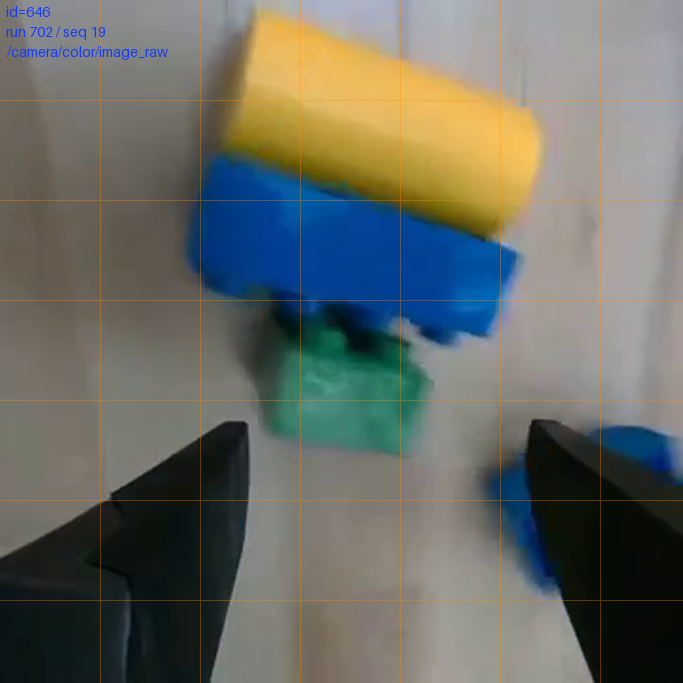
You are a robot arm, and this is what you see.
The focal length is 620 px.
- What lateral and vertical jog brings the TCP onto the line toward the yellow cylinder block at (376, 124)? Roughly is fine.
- Left: 0 centimeters and up: 5 centimeters
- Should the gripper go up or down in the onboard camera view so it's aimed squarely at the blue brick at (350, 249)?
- Up
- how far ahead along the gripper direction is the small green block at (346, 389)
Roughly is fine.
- 4 centimeters
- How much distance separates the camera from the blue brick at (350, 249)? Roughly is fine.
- 12 centimeters
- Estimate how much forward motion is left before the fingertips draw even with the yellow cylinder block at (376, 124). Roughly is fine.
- 3 centimeters
